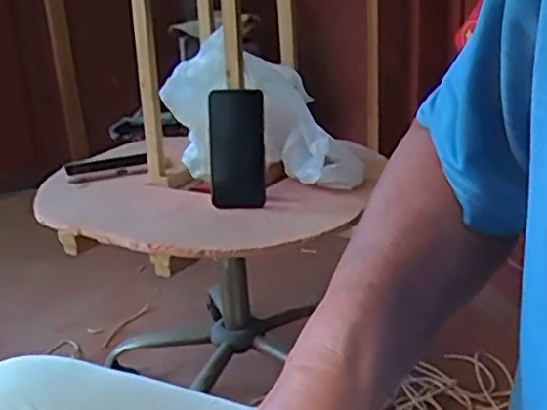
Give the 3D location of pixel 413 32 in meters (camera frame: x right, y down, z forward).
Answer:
(0.311, -0.383, 1.481)

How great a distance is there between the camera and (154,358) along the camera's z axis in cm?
121.2

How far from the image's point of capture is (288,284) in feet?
4.006

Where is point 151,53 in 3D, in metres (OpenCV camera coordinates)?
(-0.186, -0.232, 1.032)

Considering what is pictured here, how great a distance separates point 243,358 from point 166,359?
0.513ft

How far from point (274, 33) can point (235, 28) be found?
0.574ft

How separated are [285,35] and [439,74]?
0.558m

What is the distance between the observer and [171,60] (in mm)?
1656

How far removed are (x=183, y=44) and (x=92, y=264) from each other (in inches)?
23.49

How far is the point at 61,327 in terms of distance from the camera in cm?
147.4

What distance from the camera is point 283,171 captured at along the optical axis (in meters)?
1.069

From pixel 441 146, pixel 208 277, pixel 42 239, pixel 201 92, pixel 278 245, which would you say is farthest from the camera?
pixel 208 277

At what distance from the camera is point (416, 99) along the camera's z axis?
150.3cm

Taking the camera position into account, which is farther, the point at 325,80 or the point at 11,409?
the point at 325,80

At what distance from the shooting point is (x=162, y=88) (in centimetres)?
105.5

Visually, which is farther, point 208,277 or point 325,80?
point 325,80

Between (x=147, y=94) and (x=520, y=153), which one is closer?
(x=520, y=153)

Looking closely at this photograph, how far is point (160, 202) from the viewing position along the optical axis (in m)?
0.995

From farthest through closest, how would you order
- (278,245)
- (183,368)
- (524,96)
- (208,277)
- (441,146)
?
(208,277) > (183,368) > (278,245) > (441,146) > (524,96)

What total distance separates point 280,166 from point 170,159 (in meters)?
0.219

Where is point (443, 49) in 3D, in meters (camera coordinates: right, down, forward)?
(0.375, -0.343, 1.465)

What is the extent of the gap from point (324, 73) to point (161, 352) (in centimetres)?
93.0

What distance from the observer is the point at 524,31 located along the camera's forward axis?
33.0 centimetres
